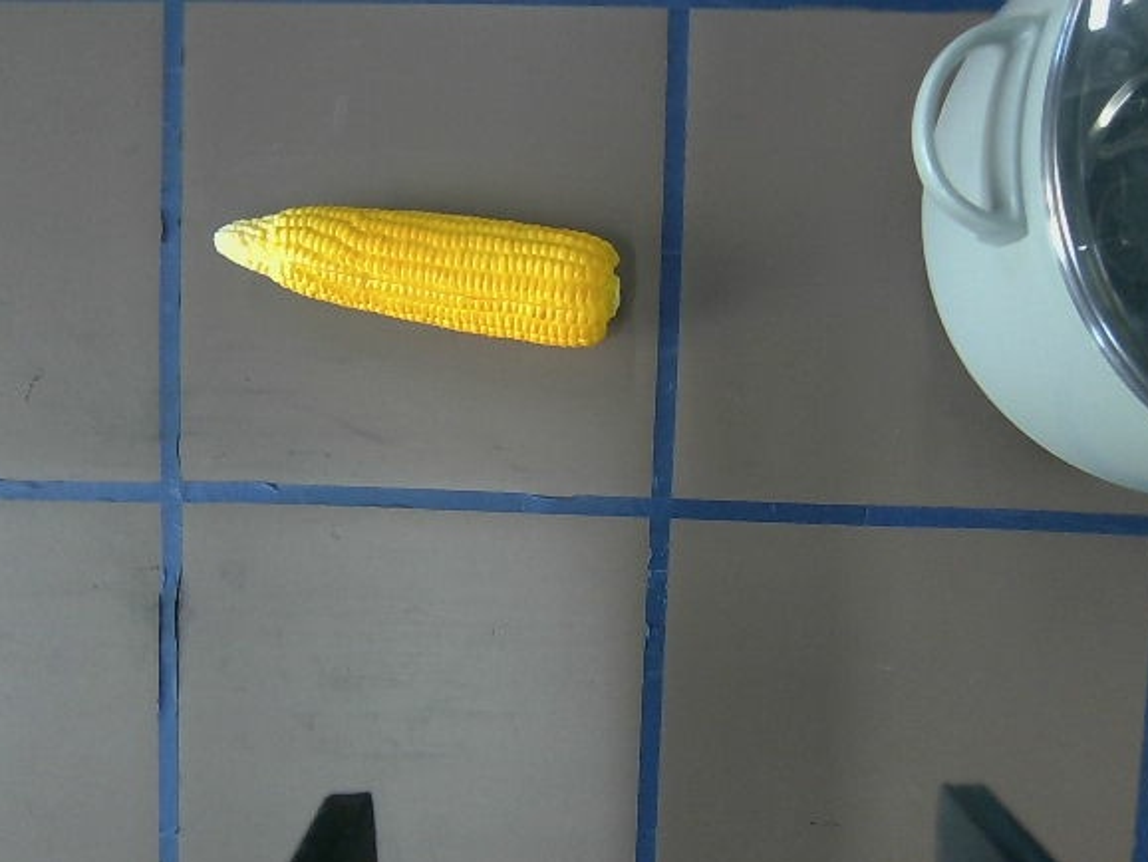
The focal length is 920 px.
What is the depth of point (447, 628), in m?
0.451
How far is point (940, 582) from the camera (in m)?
0.438
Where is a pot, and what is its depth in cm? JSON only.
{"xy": [1059, 120], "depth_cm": 29.1}
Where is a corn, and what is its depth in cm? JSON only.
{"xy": [463, 273], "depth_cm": 39.4}
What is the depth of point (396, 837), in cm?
45.9
